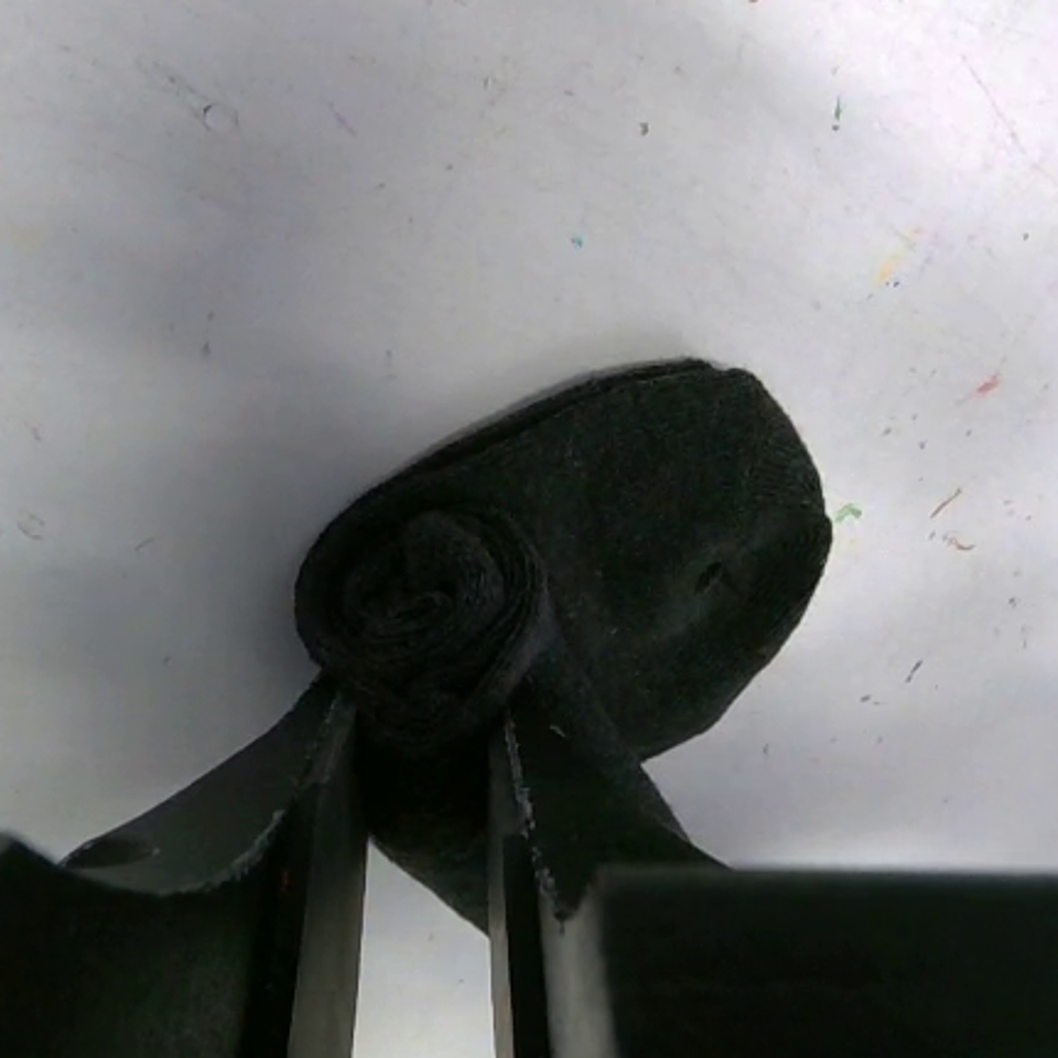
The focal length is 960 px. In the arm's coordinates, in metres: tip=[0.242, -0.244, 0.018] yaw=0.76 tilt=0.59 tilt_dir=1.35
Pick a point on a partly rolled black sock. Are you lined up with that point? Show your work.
Partly rolled black sock: pixel (673, 521)
Going straight down, the gripper lands at: (402, 637)
Gap right in the image ≈ 0.042 m
Gap up in the image ≈ 0.018 m
Image right, in the arm's axes = (cos(yaw), sin(yaw)) = (cos(0.76), sin(0.76)) = (0.725, 0.689)
Image up, in the arm's axes = (-sin(yaw), cos(yaw)) = (-0.689, 0.725)
Move = gap right · image right + gap up · image up = 0.042 · (0.725, 0.689) + 0.018 · (-0.689, 0.725) = (0.018, 0.042) m
Goal = tip + move = (0.242, -0.244) + (0.018, 0.042) = (0.260, -0.202) m
Distance to move = √(0.018² + 0.042²) = 0.046 m
Lined up (within 0.02 m)? 0.046 ≥ 0.02, so no
